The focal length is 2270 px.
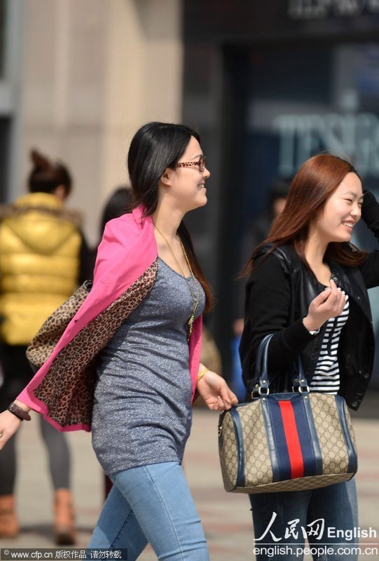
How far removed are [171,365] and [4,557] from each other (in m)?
3.89

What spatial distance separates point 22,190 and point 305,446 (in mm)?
17182

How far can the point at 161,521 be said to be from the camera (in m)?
7.03

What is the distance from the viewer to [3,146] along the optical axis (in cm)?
2473

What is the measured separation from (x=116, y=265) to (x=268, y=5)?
14.9 m

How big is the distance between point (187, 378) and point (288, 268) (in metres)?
0.58

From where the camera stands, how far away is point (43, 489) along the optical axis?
15055mm

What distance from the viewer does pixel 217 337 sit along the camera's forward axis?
23.0 metres

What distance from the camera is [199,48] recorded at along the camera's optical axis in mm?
22562

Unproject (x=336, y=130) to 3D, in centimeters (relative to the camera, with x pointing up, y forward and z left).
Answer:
(146, 2211, -143)

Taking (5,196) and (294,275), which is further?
(5,196)

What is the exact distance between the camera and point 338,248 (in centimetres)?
837

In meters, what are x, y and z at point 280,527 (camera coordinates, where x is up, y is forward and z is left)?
(-0.83, 7.61, -0.30)

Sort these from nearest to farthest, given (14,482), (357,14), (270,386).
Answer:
(270,386)
(14,482)
(357,14)

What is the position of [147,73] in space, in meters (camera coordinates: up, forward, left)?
(2.08, 22.89, 0.42)

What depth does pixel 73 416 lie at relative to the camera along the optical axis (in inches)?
303

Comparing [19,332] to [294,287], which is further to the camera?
[19,332]

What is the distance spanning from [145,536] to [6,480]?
490cm

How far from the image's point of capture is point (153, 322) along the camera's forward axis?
7.41 meters

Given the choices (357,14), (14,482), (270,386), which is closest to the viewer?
(270,386)

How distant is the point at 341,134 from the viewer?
22.0 metres

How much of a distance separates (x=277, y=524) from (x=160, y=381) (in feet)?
2.28

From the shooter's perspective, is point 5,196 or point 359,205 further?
point 5,196
